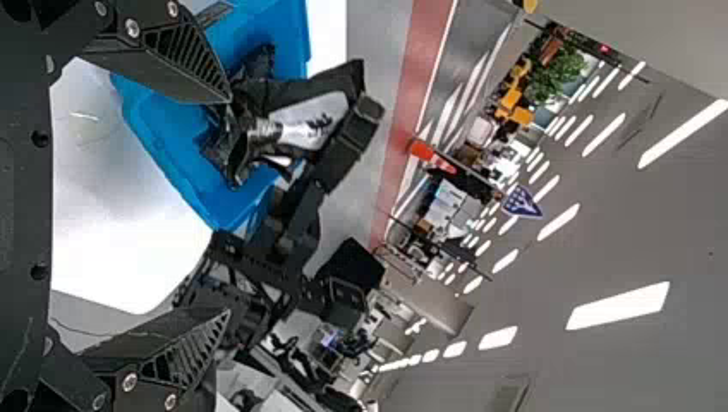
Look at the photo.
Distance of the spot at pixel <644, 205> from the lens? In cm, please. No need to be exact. ~380 cm.
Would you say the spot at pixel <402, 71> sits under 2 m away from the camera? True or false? False.
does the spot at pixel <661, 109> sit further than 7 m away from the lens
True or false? False.
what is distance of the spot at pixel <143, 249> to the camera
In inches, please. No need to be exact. ~22 in.
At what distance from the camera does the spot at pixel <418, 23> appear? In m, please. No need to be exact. ~2.98 m.
